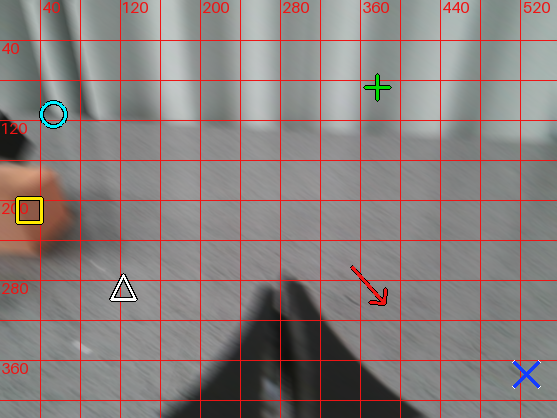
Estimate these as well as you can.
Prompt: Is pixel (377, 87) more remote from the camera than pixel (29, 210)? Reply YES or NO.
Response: YES

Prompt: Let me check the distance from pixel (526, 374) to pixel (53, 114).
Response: about 75 cm

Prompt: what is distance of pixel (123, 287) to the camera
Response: about 37 cm

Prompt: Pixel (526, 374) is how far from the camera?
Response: about 31 cm

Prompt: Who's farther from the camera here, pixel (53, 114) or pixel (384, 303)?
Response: pixel (53, 114)

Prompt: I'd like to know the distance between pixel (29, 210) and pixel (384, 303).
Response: about 33 cm

